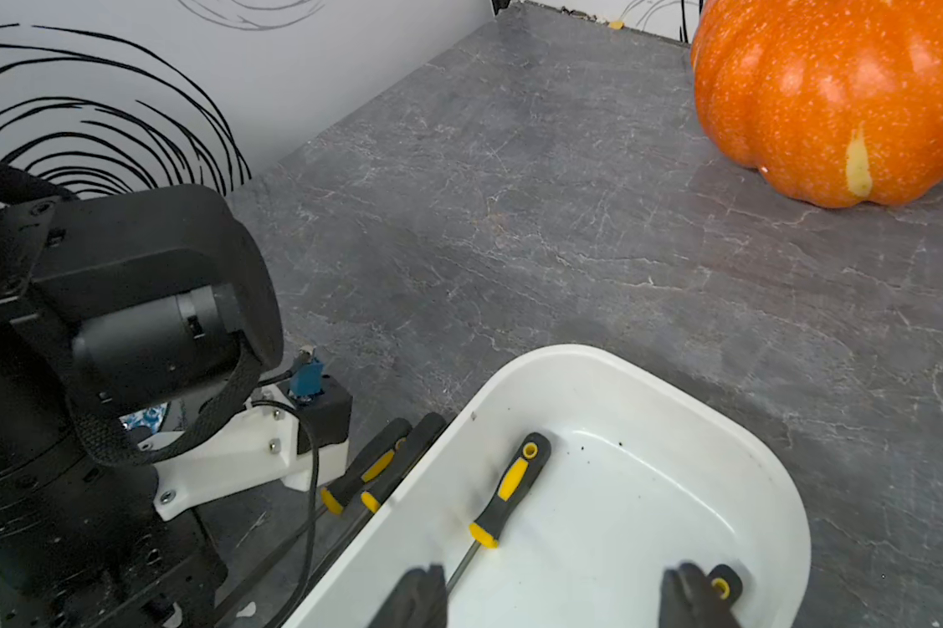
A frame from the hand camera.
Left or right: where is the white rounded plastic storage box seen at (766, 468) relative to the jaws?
Confirmed: right.
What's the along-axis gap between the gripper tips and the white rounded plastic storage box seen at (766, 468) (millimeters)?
Around 119 millimeters forward.
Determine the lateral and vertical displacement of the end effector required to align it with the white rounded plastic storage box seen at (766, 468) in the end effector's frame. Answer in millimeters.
Shift 91 millimeters right and 91 millimeters down.
